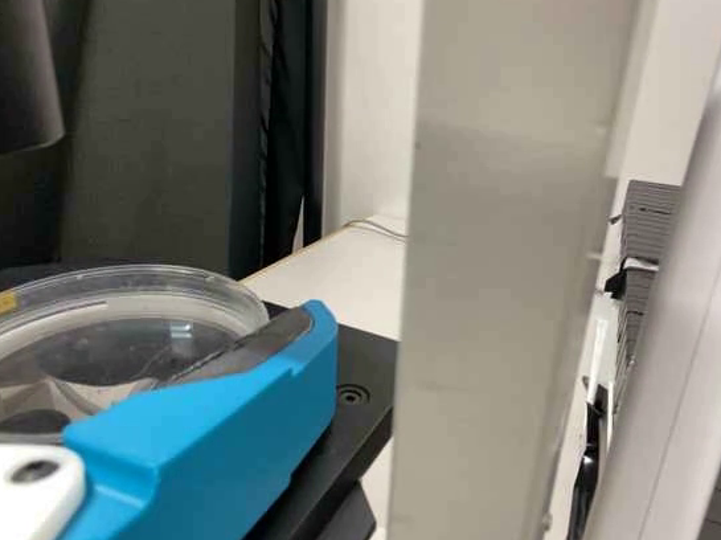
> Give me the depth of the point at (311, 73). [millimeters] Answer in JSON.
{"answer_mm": 796}
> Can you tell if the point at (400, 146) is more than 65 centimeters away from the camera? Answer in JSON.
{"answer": true}
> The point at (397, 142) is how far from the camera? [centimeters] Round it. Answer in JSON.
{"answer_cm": 83}
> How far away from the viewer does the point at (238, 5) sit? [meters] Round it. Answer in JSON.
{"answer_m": 0.76}
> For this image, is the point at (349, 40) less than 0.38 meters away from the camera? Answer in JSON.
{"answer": false}
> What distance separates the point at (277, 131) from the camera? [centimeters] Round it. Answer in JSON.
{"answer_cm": 85}
